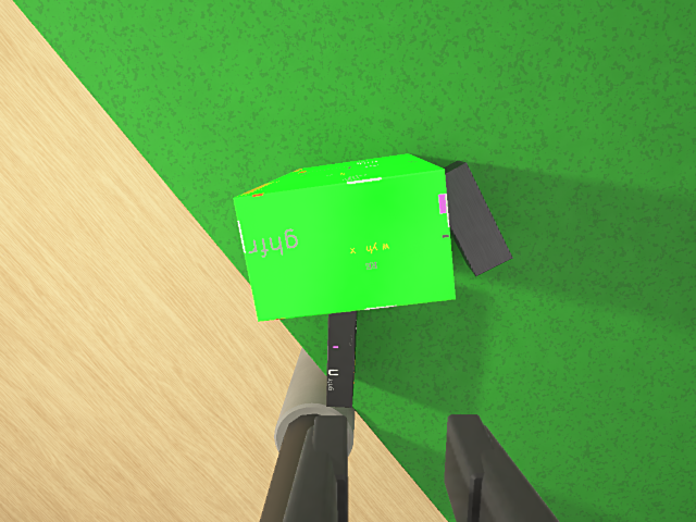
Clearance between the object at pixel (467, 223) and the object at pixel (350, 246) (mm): 12
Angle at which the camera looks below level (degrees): 75
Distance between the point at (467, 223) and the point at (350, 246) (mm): 215
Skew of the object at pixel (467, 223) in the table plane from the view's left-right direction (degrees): 61
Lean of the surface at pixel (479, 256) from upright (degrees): 90
